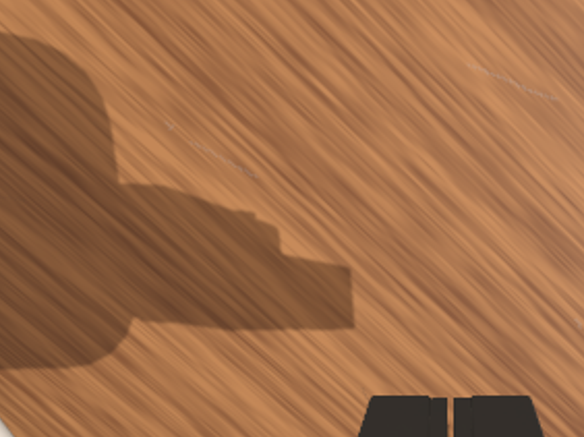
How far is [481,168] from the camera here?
0.460 feet

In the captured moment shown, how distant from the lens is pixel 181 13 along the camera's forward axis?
0.465 ft

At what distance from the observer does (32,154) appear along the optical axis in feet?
0.500

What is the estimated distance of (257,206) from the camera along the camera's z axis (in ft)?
0.487

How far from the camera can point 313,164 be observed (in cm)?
14.5

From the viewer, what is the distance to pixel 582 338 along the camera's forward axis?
0.477 ft

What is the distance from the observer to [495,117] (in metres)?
0.137
